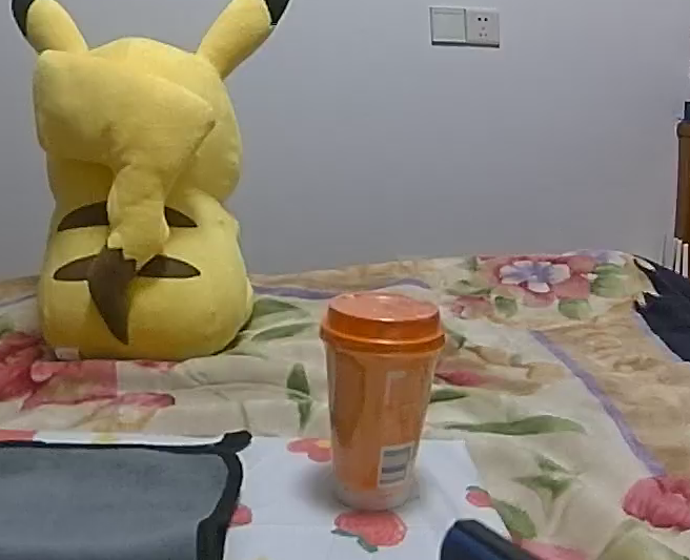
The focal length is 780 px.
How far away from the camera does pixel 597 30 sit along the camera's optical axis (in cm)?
180.1

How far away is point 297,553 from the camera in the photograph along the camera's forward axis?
0.450 meters

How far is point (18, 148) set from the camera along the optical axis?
5.590ft

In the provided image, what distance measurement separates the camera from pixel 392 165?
1.829 metres

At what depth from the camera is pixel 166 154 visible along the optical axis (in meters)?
0.752

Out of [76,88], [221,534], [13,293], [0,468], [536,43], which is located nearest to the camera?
[221,534]

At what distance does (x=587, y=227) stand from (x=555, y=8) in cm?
54.4

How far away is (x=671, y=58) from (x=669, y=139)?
208 mm

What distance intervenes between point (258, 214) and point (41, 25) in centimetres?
96.6

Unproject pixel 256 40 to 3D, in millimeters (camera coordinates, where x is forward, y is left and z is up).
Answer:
(909, 99, 291)

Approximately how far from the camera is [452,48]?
5.845 ft

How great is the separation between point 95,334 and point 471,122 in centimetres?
126.8

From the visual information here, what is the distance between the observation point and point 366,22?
5.718ft

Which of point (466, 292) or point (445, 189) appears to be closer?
point (466, 292)

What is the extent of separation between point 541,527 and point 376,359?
0.176 m

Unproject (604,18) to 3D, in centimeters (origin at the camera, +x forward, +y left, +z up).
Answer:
(179.6, -66.5, 64.9)

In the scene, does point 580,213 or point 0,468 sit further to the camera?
point 580,213

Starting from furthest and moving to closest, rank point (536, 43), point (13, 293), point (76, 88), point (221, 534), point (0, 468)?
point (536, 43) → point (13, 293) → point (76, 88) → point (0, 468) → point (221, 534)

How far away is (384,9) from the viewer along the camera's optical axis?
1.741m

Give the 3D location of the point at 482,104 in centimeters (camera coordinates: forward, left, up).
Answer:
(182.0, -33.7, 41.8)

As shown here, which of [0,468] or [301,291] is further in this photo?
[301,291]

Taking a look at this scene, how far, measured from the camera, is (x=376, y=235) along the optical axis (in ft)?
6.118

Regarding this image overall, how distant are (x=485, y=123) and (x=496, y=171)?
120 mm
